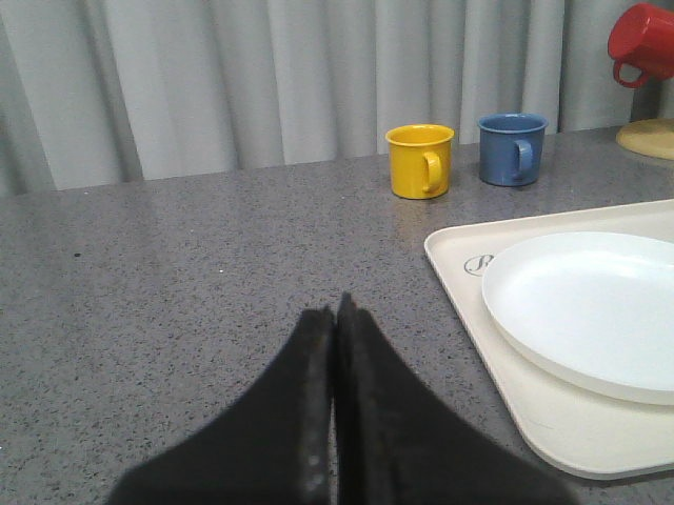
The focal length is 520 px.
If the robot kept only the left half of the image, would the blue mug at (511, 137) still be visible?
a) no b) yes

a)

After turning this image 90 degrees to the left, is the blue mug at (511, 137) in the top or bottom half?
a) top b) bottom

a)

